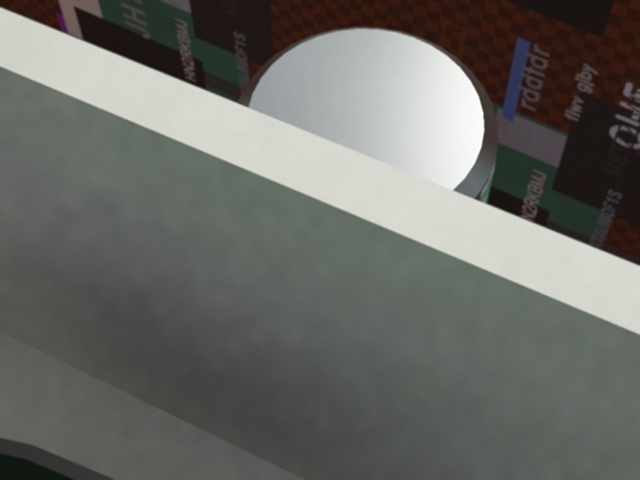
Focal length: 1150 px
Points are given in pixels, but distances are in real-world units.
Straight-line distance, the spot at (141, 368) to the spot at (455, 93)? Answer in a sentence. Between the spot at (141, 368) and the spot at (455, 93), the distance is 13.0 cm.
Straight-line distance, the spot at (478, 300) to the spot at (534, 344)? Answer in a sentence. Between the spot at (478, 300) and the spot at (534, 344), the distance is 1.4 cm.
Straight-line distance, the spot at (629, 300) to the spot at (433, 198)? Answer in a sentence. Between the spot at (629, 300) and the spot at (433, 198), the distance is 4.0 cm.
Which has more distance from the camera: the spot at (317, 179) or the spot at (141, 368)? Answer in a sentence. In this photo, of the spot at (141, 368) and the spot at (317, 179), the more distant one is the spot at (141, 368).
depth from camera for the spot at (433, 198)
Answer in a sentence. In this image, the depth of the spot at (433, 198) is roughly 21.2 cm.
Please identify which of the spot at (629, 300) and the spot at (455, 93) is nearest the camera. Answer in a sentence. Comparing how far the spot at (629, 300) and the spot at (455, 93) are from the camera, the nearer is the spot at (629, 300).
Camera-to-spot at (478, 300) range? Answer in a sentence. From the viewpoint of this photo, the spot at (478, 300) is 21.4 cm away.
